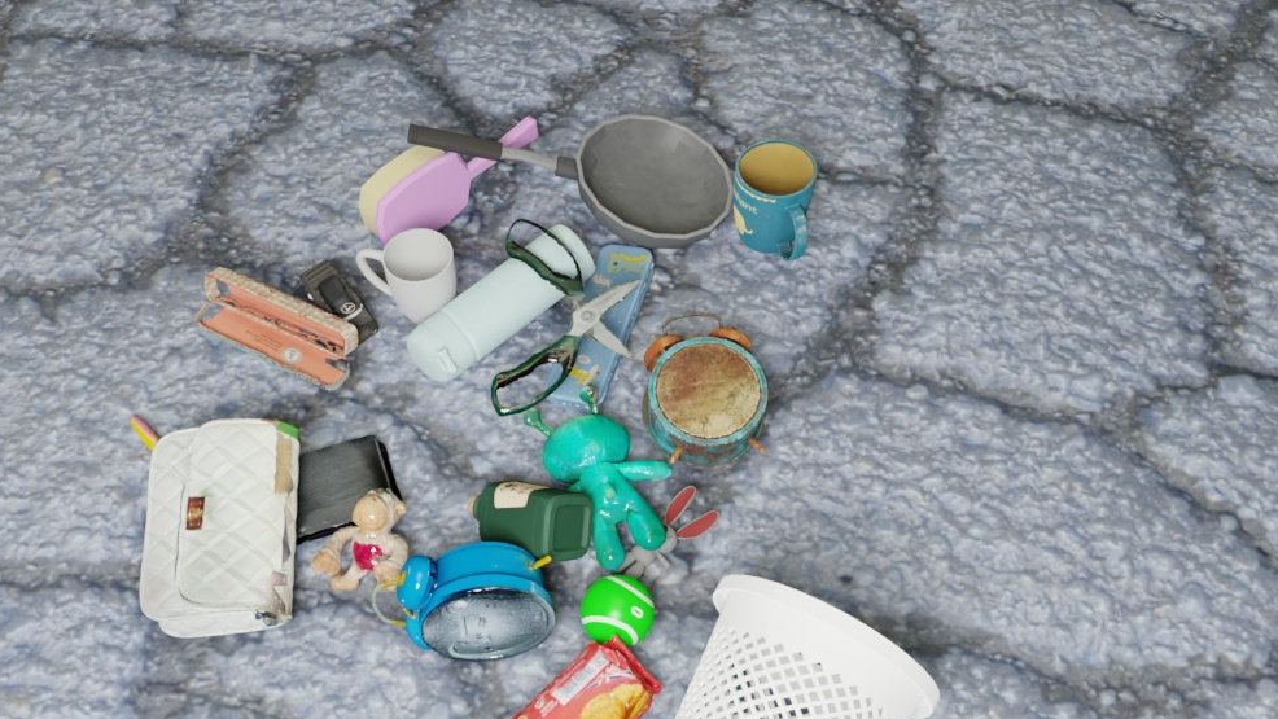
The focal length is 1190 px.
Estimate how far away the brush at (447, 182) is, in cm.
131.3
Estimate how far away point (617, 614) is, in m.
1.018
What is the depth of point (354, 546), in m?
1.049
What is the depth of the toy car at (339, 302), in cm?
123.6
